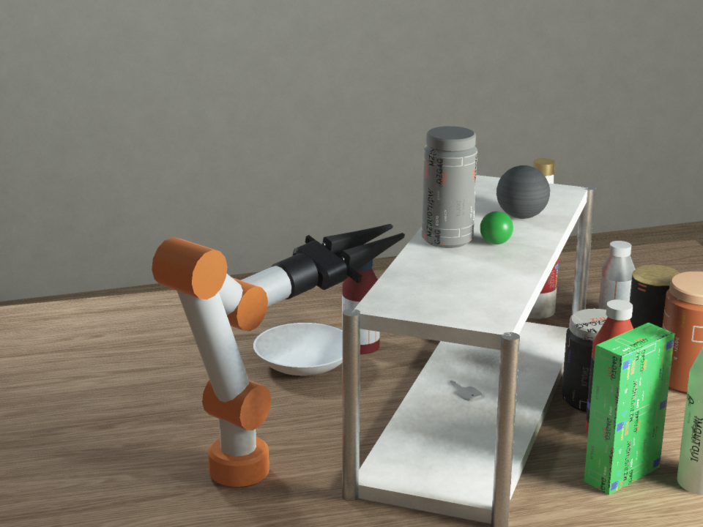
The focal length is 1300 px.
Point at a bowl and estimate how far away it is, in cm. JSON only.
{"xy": [301, 348], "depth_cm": 179.3}
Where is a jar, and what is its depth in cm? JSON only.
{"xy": [449, 187], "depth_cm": 150.6}
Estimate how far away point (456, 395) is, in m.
1.644
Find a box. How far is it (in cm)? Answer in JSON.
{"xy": [628, 407], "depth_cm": 143.7}
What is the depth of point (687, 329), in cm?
165.0
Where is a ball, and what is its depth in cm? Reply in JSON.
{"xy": [523, 192], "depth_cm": 159.3}
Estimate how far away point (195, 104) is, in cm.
396.1
